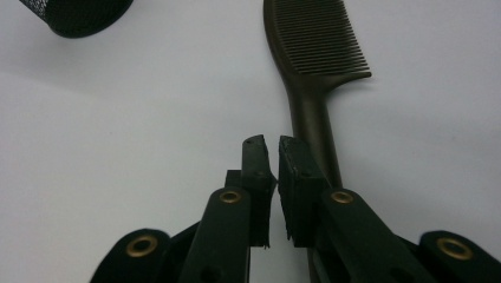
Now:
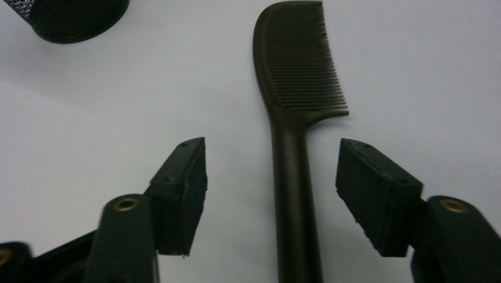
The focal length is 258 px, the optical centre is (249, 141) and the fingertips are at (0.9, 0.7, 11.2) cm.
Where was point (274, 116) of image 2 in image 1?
[292, 84]
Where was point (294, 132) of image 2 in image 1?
[313, 98]
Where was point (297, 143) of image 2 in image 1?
[316, 108]
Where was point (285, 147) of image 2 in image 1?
[304, 114]
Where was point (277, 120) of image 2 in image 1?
[293, 88]
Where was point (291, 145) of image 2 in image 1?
[310, 111]
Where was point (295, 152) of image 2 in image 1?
[315, 118]
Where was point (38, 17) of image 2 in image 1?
[52, 12]
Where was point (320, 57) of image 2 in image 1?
[336, 19]
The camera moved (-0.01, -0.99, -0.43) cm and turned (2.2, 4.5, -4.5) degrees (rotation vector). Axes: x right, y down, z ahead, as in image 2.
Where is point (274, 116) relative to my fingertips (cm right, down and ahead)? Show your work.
Same point in image 1: (292, 84)
Lens distortion: small
With the camera's turn undone = (292, 84) rotated by (-2.2, -4.5, 4.5) degrees = (275, 98)
Shift in y = 98 - 116 = -18 px
Pixels from centre = 98 - 141 = -43 px
Depth = (focal length * move down - pixels from centre * move ahead) / shift = (258 * (-0.99) - (-43) * (-0.43)) / (-18) = (-255.42 - 18.49) / (-18) = -273.91 / (-18) = 15.2 cm
Right of the camera = (x - centre x) * depth / focal length = (274 - 249) * 15.2 / 258 = 1.5 cm
Down from the camera = (y - centre y) * depth / focal length = (116 - 141) * 15.2 / 258 = -1.5 cm
Offset = (right, down, depth) - fingertips = (1.5, -1.5, 15.2) - (0.9, 0.7, 11.2) = (0.6, -2.2, 4.0) cm
Between the fingers? no
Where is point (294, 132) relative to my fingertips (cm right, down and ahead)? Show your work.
Same point in image 1: (313, 98)
Lens distortion: small
With the camera's turn undone = (313, 98) rotated by (-2.2, -4.5, 4.5) degrees = (294, 113)
Shift in y = 113 - 132 = -19 px
Pixels from centre = 113 - 141 = -28 px
Depth = (focal length * move down - pixels from centre * move ahead) / shift = (258 * (-0.99) - (-28) * (-0.43)) / (-19) = (-255.42 - 12.04) / (-19) = -267.46 / (-19) = 14.1 cm
Right of the camera = (x - centre x) * depth / focal length = (294 - 249) * 14.1 / 258 = 2.5 cm
Down from the camera = (y - centre y) * depth / focal length = (132 - 141) * 14.1 / 258 = -0.5 cm
Offset = (right, down, depth) - fingertips = (2.5, -0.5, 14.1) - (0.9, 0.7, 11.2) = (1.6, -1.2, 2.9) cm
Between the fingers? no
